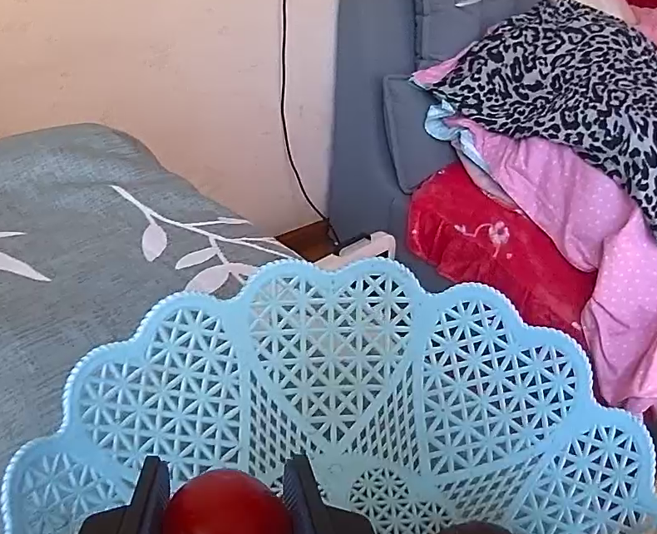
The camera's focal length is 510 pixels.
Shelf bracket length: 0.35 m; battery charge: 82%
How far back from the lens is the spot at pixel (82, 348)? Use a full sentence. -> Judging by eye, the spot at pixel (82, 348) is 23 centimetres from the camera.
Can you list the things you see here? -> I see a light blue lattice basket, a round red object between my gripper's fingers, a grey cloth with a leaf pattern, a pile of fabrics, a grey padded piece of furniture and a dark cable.
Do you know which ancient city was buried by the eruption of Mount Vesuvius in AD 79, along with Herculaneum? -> Pompeii was buried by that eruption, along with Herculaneum.
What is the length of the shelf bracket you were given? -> The shelf bracket is 0.35 m long.
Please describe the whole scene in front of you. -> A light blue plastic basket with a scalloped rim fills the lower part of the view, and my gripper has a round red object between its fingers. Behind it, a grey cloth with a pale leaf pattern is on the left, and pink, red and leopard-print fabrics are piled on the right. A dark cable hangs down a plain, light-coloured wall at the back.
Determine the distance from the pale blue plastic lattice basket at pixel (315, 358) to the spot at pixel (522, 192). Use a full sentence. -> A string stretched from the pale blue plastic lattice basket at pixel (315, 358) to the spot at pixel (522, 192) would measure 112 centimetres.
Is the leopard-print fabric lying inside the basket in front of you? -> No, the leopard-print fabric is on the pile behind the basket, on the right.
